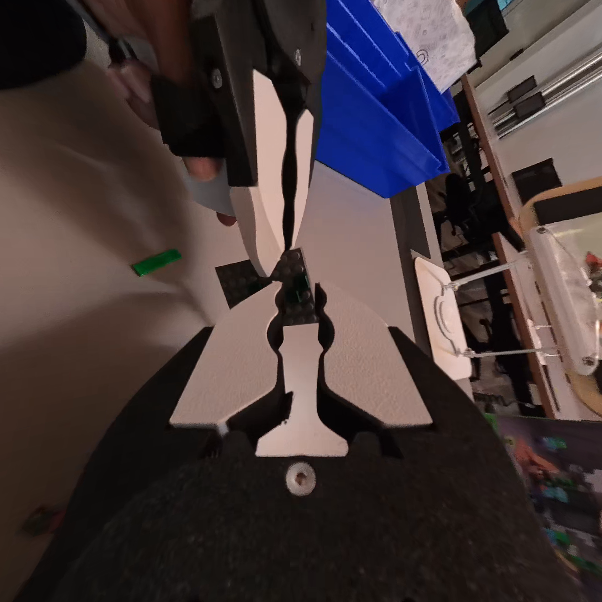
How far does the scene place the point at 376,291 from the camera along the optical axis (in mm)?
359

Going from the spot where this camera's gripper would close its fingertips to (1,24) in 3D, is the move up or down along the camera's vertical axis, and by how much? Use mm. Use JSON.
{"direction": "up", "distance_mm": 146}

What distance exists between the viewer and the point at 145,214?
182 mm

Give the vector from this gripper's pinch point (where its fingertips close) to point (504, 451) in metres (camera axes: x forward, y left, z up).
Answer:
(-0.086, -0.046, -0.043)

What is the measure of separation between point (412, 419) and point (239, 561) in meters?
0.046

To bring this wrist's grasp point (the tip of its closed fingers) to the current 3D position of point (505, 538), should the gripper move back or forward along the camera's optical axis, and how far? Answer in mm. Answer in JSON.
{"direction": "back", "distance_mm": 102}

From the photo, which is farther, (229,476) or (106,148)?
(106,148)

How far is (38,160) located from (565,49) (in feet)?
19.027

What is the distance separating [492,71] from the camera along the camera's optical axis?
387.1cm

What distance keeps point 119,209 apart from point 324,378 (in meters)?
0.184

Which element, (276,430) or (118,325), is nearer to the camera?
(118,325)

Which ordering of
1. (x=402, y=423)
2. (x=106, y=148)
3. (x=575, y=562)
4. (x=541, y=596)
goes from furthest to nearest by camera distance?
(x=575, y=562) > (x=106, y=148) > (x=402, y=423) > (x=541, y=596)

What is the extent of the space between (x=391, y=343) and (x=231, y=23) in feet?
0.391

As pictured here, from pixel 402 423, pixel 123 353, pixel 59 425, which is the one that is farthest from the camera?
pixel 123 353

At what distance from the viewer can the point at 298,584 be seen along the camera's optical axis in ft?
0.124

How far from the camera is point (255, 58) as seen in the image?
95mm

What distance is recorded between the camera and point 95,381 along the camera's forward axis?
0.465 feet

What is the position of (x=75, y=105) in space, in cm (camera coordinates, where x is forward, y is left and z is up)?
(17.1, 15.3, 13.2)

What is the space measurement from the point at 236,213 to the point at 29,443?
148 millimetres

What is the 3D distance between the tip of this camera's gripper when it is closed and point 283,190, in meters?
0.056

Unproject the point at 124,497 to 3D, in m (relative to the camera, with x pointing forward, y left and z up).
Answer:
(0.050, 0.035, -0.039)

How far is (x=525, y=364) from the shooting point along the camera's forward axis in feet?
4.448

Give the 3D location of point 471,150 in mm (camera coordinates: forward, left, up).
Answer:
(1648, -1112, 983)

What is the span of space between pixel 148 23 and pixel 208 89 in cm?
3.8

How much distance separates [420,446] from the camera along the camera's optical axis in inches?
2.30

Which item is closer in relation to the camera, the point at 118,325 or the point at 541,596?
the point at 541,596

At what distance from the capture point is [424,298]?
0.448 metres
